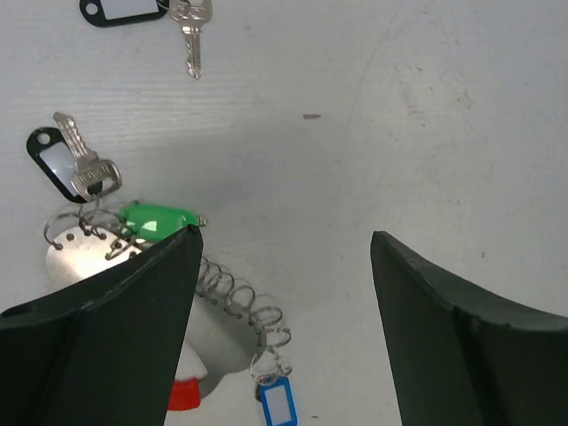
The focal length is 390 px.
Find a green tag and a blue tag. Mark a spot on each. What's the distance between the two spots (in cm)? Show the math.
Green tag: at (152, 222), depth ≈ 23.5 cm
Blue tag: at (277, 401), depth ≈ 27.8 cm
Offset in the image plane ≈ 15.1 cm
Depth offset = 27.8 - 23.5 = 4.3 cm
Total distance = √(offset in the image plane² + depth offset²) = √(15.1² + 4.3²) = 15.7 cm
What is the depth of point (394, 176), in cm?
28.6
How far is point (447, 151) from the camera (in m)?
0.297
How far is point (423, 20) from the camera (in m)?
0.278
